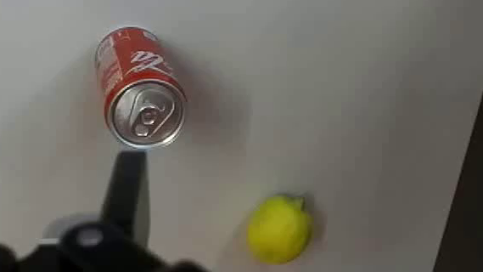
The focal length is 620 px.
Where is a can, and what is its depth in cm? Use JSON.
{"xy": [144, 101], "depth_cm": 40.9}
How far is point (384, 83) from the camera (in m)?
0.558
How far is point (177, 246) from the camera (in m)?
0.592
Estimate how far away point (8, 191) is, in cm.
52.8
